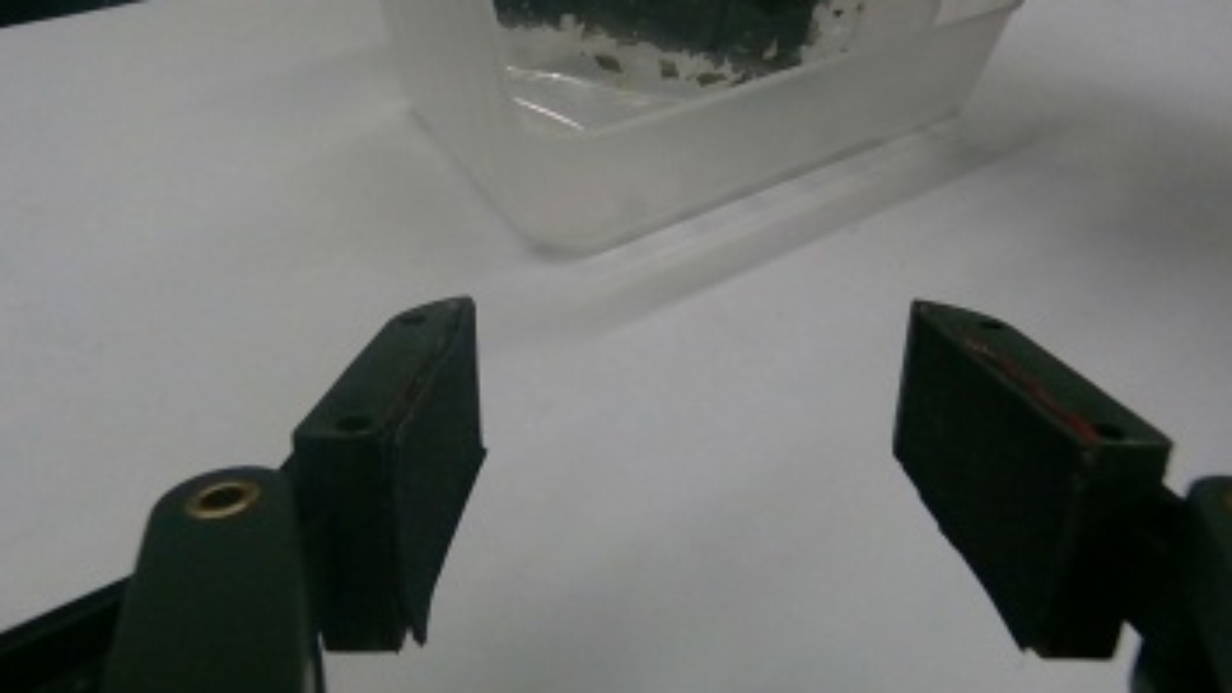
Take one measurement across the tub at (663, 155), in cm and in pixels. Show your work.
Physical size ~ 23.0 cm
Edges: (400, 73), (978, 73)
Size in the image = 978 - 400 = 578 px
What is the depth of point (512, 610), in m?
0.170
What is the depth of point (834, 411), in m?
0.214
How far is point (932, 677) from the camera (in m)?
0.164
